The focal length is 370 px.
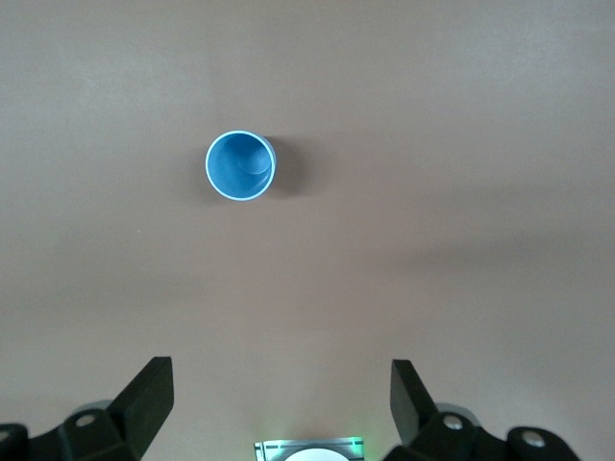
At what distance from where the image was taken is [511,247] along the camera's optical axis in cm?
55.0

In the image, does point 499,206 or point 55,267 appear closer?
point 499,206

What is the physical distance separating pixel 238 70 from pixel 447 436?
1.609ft

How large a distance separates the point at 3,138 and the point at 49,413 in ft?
1.556

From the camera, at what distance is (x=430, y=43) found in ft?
1.555

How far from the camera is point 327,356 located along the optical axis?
610 mm

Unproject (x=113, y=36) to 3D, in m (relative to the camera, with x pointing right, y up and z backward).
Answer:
(-0.255, 0.254, -0.478)

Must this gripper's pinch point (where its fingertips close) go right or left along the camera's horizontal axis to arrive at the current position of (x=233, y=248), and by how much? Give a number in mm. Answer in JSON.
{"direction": "left", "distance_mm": 105}

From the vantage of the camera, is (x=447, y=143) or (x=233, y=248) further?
(x=233, y=248)

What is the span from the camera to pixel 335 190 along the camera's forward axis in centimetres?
53.1

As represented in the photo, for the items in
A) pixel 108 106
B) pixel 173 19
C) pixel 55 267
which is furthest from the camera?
pixel 55 267

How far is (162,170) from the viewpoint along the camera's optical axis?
0.527 m

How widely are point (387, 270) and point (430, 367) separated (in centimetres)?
19.1

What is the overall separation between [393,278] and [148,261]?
375mm

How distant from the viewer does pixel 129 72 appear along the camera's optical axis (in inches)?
19.30

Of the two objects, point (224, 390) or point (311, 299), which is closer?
point (311, 299)

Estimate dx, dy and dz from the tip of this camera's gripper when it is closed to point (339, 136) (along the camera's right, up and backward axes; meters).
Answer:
(0.051, 0.190, -0.346)

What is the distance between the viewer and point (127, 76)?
49.2cm

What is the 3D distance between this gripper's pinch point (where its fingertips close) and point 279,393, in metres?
0.517

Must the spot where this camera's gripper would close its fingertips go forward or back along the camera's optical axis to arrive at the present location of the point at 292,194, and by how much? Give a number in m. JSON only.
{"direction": "forward", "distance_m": 0.370}

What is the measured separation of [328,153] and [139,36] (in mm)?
288

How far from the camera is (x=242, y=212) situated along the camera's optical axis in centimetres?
54.3

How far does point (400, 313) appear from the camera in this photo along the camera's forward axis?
1.918ft

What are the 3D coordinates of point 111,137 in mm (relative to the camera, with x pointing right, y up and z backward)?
(-276, 132, -515)

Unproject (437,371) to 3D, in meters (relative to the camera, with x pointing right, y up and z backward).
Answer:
(0.212, -0.231, -0.614)

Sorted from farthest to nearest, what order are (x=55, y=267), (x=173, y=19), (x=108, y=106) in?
(x=55, y=267), (x=108, y=106), (x=173, y=19)
